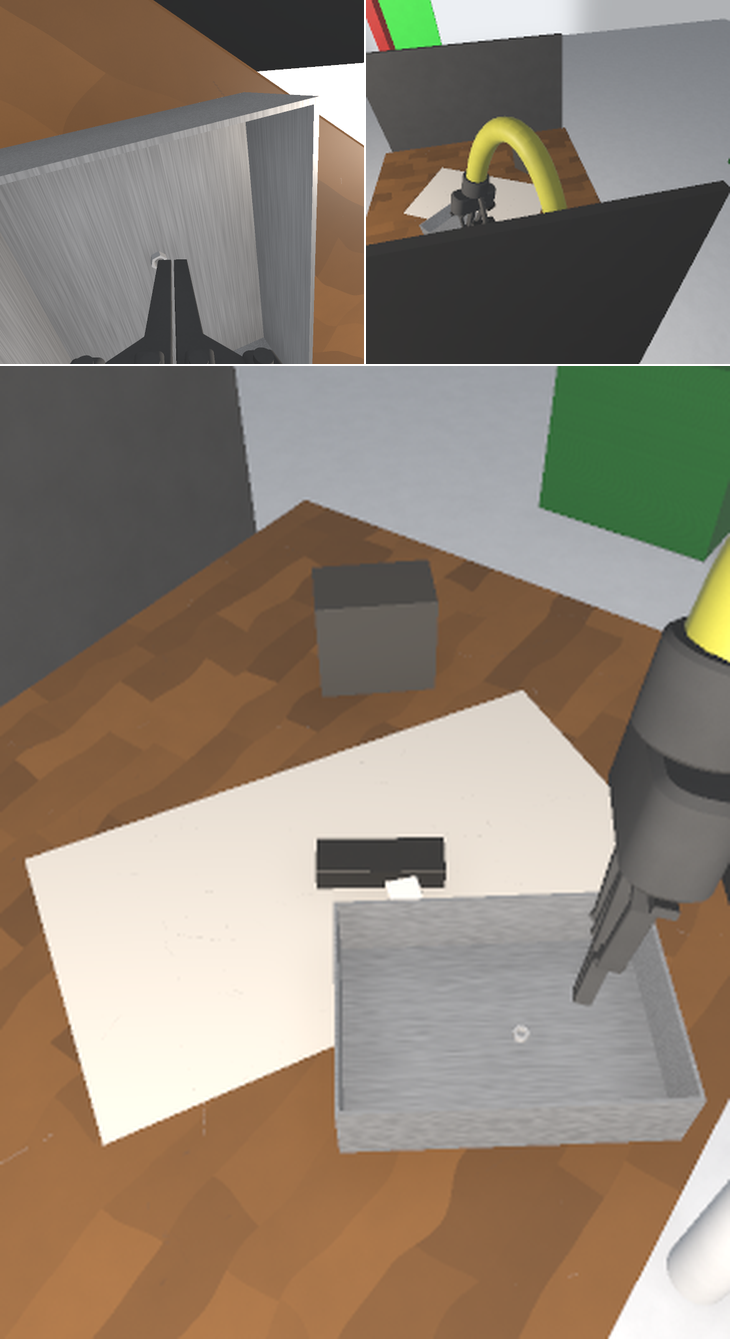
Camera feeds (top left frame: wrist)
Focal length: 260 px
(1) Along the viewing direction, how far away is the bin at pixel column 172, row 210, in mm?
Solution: Approx. 162 mm.
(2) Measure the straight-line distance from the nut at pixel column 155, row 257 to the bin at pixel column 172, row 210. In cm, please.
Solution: Approx. 3.2 cm.
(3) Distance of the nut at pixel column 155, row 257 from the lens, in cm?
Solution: Approx. 16.4 cm.
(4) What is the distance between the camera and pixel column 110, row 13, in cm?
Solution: Approx. 12.1 cm.
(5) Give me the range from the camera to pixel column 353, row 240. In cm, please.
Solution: Approx. 22.8 cm.
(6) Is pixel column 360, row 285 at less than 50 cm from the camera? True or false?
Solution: True.
